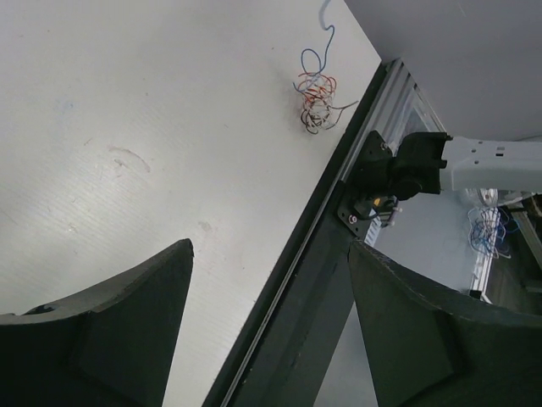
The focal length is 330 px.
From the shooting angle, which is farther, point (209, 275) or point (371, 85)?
point (371, 85)

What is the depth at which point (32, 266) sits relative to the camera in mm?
290

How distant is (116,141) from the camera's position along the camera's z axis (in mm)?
342

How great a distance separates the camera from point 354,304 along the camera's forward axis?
54.4 centimetres

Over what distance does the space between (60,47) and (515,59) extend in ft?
2.368

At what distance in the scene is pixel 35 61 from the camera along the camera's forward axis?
0.304 metres

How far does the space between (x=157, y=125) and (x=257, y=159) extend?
0.138m

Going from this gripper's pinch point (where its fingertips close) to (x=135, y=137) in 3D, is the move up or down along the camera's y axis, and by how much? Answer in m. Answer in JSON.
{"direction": "up", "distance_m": 0.093}

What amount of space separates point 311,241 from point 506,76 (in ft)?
1.686

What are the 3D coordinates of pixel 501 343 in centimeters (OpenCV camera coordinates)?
(3.5, 2.1, 5.0)

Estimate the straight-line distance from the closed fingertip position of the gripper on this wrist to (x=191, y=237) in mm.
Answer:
253

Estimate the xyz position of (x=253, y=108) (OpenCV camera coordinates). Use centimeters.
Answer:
(-2.7, -13.7, 45.4)

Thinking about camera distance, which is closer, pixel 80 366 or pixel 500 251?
pixel 80 366

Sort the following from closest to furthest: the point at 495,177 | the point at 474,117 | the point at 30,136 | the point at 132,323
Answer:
1. the point at 132,323
2. the point at 30,136
3. the point at 495,177
4. the point at 474,117

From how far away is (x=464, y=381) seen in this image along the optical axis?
6.3 cm

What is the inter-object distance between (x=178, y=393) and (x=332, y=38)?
22.62 inches

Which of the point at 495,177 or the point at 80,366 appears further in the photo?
the point at 495,177

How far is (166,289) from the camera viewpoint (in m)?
0.114

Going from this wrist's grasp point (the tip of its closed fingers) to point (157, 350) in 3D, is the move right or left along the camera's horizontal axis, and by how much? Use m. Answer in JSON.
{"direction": "left", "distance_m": 0.035}

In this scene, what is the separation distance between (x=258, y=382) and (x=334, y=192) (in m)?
0.297

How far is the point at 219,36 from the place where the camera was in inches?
16.92

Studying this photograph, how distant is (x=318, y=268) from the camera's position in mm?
501

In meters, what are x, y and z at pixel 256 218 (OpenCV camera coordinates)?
(-0.022, 0.013, 0.442)

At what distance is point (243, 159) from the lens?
437 millimetres

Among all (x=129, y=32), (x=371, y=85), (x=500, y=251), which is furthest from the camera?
(x=500, y=251)

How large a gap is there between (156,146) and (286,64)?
0.248 metres

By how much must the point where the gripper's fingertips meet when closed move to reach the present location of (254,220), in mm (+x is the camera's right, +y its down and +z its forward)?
(-23, -2, 291)
